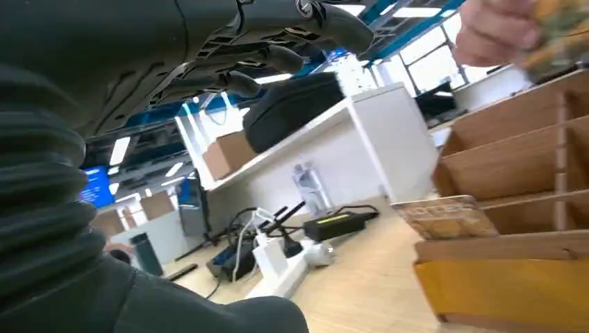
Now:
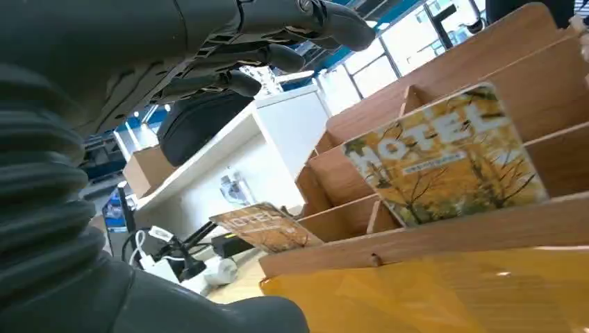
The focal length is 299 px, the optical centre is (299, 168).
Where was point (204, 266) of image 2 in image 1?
[301, 247]
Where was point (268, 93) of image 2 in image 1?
[359, 87]
